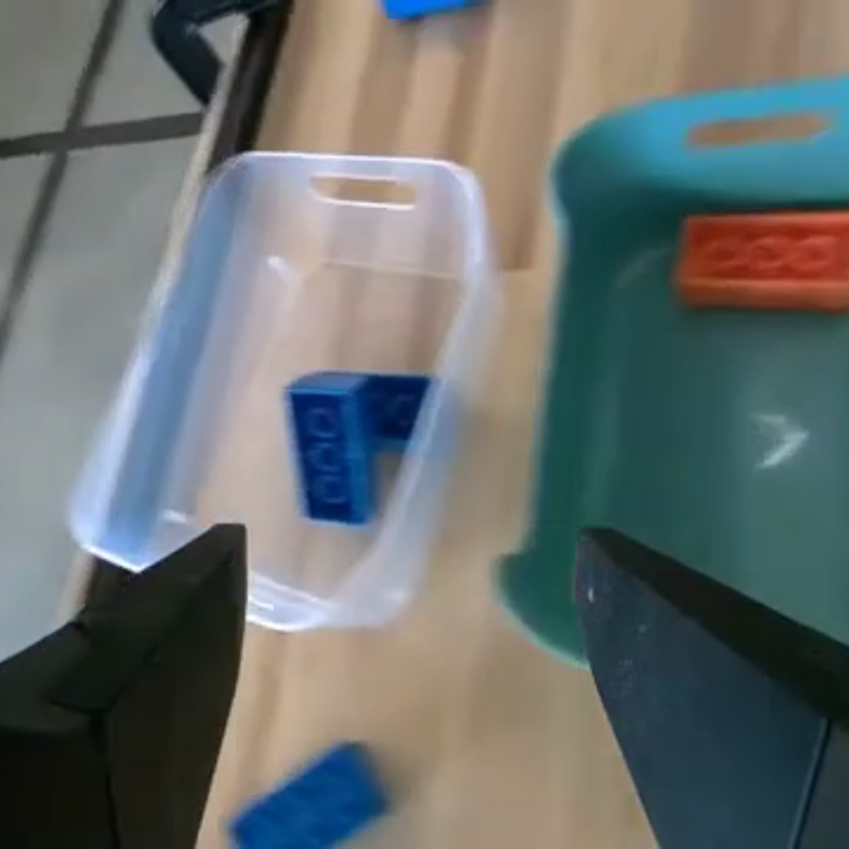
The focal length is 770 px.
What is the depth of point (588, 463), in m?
0.317
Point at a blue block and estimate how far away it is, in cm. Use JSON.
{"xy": [312, 791], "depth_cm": 31.2}
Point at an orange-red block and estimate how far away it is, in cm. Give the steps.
Position in the image: (774, 255)
Opposite edges: (774, 211), (774, 310)
Span in pixels = 310 − 211 = 99 px
Actual span ≈ 3.9 cm
Depth = focal length × actual span / span in pixels = 770 × 3.9 / 99 = 30.3 cm
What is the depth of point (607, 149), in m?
0.292
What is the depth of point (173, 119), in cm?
183.7
